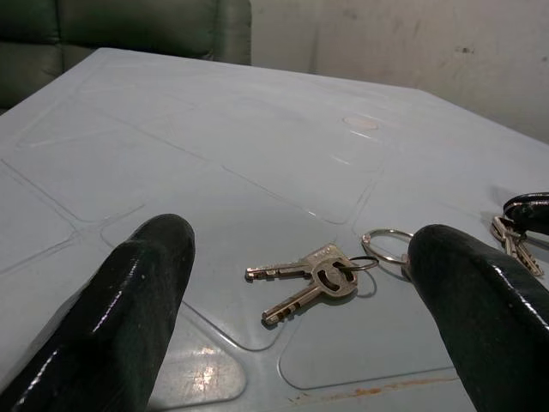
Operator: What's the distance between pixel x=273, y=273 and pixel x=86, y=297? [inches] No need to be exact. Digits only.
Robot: 5
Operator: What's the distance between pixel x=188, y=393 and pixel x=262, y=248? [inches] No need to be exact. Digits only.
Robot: 4
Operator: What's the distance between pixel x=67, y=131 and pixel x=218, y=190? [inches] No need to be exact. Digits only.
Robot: 6
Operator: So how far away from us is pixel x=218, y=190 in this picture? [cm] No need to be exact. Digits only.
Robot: 24
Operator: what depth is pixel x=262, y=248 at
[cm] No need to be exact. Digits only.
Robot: 19
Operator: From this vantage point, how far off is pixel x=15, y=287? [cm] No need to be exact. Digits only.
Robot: 14
